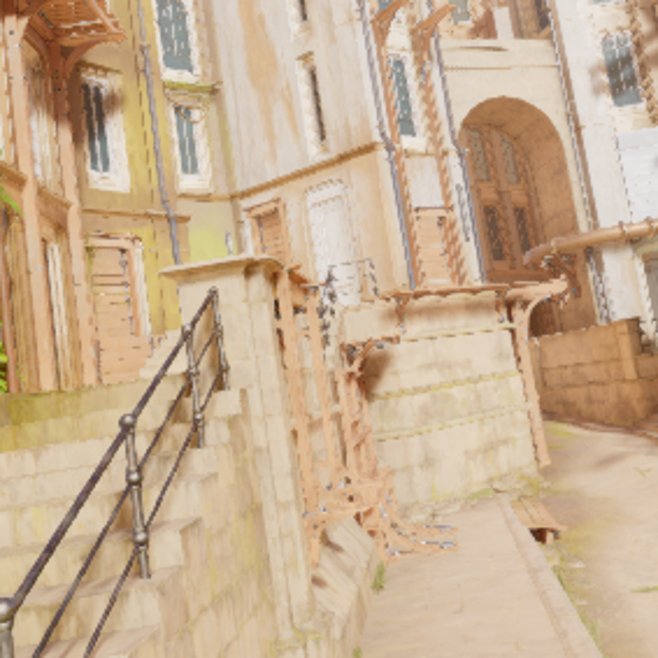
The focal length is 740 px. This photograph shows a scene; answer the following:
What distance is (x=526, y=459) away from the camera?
19189 millimetres

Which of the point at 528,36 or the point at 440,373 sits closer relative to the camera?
the point at 440,373

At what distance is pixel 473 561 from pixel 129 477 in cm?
895

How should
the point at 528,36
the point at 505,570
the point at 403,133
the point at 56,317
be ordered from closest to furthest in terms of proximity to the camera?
the point at 505,570, the point at 56,317, the point at 403,133, the point at 528,36

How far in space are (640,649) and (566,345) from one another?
15.9 metres

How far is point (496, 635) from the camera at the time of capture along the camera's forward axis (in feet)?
29.3

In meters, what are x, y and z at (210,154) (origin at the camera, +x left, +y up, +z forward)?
(3.70, 5.71, 24.30)

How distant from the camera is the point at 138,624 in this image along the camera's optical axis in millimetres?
4602

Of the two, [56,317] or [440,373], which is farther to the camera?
[440,373]

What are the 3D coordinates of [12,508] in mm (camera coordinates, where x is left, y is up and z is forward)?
(2301, -1301, 5945)

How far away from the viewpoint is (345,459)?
14.0 m

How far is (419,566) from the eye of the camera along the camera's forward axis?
506 inches

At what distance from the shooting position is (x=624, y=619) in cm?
1124

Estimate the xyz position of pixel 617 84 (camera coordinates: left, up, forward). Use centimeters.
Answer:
(-1015, 860, 2458)

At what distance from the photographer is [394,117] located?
2115 centimetres

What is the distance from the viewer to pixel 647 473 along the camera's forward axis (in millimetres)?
17203

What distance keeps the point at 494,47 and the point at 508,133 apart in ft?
11.6

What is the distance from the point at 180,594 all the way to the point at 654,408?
19.8 m

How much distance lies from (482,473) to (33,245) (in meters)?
11.3

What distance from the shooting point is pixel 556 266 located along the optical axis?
26.0 meters

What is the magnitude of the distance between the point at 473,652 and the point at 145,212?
13545 mm

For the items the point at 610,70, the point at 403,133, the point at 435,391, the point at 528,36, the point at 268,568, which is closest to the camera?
the point at 268,568

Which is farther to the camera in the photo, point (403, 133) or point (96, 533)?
point (403, 133)
